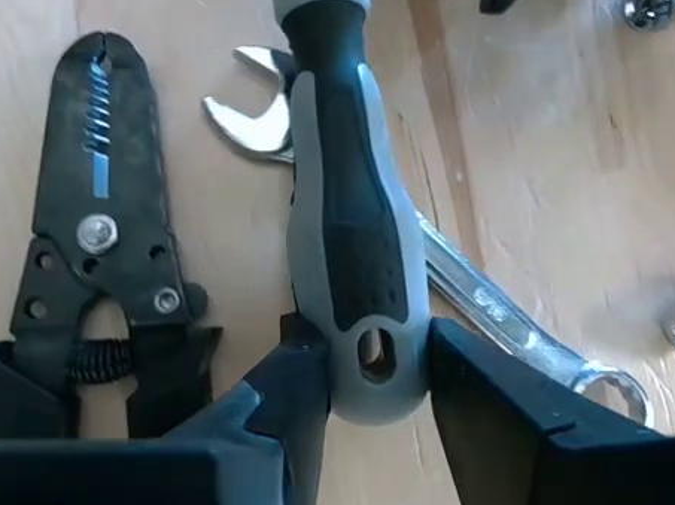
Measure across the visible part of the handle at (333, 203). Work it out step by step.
Physical size ≈ 2.5 cm
Endpoints: (291, 207), (408, 198)
Size in pixels = √((408 - 291)² + (207 - 198)²) = 117 px
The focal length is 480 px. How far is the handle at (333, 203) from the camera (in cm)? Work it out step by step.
Distance from the camera = focal length × physical size / size in pixels = 480 × 2.5 / 117 = 10.3 cm
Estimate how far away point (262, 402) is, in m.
0.067
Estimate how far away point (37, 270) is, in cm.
10.7
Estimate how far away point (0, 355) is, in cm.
10.1
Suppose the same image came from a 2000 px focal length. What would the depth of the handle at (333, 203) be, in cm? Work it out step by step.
Distance from the camera = focal length × physical size / size in pixels = 2000 × 2.5 / 117 = 42.7 cm
